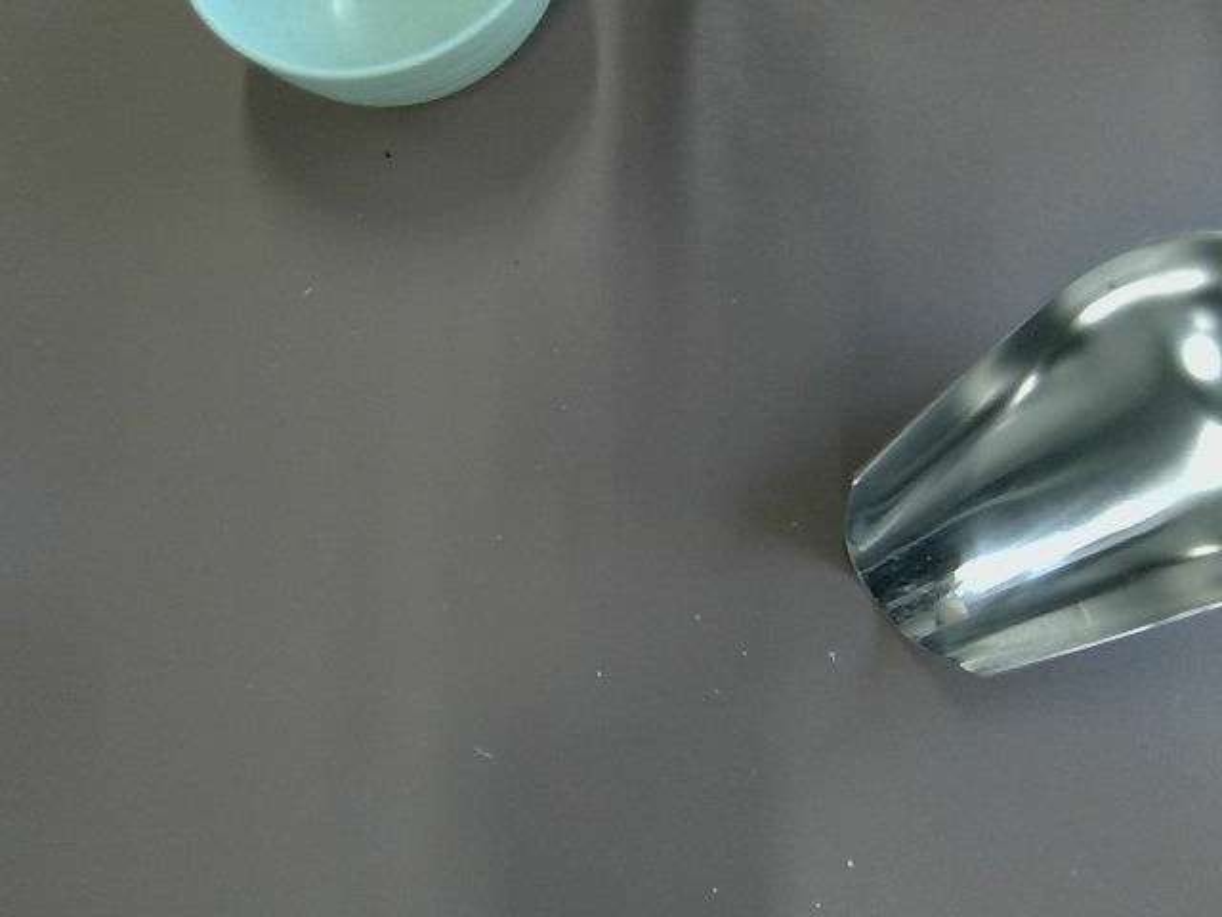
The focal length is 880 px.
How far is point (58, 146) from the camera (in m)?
0.35
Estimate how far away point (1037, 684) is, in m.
0.27
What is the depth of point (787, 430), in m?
0.29
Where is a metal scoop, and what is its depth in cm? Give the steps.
Position in the image: (1037, 520)
Edges: (1016, 331), (1108, 638)
Apparent size = √((1108 − 1016)² + (638 − 331)²) = 320 px
True size ≈ 9.4 cm
Distance = focal length × true size ÷ apparent size = 880 × 9.4 ÷ 320 = 25.9 cm
